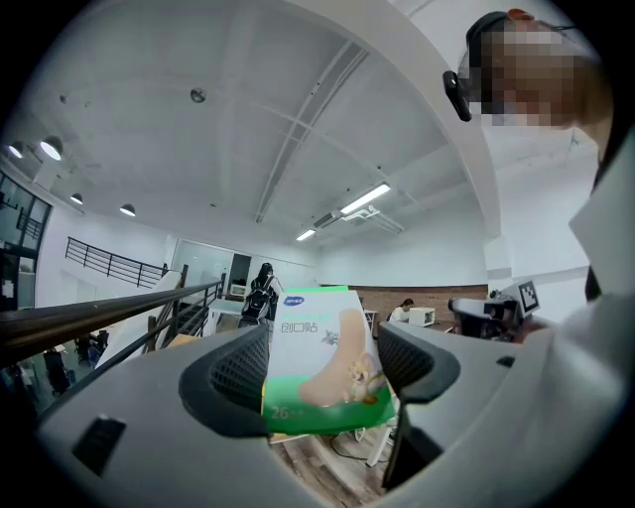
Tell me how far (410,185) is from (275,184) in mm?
3030

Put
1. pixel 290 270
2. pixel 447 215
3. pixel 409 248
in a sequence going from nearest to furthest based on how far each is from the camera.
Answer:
pixel 447 215 → pixel 409 248 → pixel 290 270

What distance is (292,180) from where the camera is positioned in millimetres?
3229

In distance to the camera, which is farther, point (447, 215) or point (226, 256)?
point (226, 256)

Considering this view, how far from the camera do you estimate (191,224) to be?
4437 mm

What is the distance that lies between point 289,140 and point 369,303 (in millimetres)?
4214

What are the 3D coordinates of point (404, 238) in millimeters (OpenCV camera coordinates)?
(2056, -345, 3345)

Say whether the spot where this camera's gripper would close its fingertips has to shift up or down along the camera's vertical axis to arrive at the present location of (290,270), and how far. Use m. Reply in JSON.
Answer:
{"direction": "down", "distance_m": 0.672}

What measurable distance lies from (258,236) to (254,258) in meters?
0.908

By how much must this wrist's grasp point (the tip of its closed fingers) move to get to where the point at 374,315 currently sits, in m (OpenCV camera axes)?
(1.456, 1.611, 3.580)

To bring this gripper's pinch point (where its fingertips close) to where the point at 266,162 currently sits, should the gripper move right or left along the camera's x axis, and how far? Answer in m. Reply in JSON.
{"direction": "left", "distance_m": 1.117}

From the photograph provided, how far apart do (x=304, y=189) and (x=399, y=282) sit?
3.216 meters

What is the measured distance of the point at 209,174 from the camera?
3.043 meters

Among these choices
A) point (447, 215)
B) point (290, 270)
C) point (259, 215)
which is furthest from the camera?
point (290, 270)

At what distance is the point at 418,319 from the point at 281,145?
3.710m

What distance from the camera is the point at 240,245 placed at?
5376mm

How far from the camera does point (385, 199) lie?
317.2cm

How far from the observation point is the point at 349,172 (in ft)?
9.048

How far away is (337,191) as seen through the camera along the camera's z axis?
3.431m

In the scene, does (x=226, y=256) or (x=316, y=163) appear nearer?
(x=316, y=163)

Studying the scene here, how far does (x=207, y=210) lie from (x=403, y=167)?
244.48 inches

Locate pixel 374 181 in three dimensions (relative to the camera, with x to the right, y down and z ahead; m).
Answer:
(1.146, -1.501, 2.847)

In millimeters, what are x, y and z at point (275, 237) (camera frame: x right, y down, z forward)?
(-1817, -624, 5977)

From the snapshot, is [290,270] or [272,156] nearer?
[272,156]

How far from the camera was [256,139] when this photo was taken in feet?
7.175

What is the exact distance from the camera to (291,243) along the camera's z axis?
6.217 meters

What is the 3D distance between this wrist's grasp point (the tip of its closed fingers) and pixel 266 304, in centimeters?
183.4
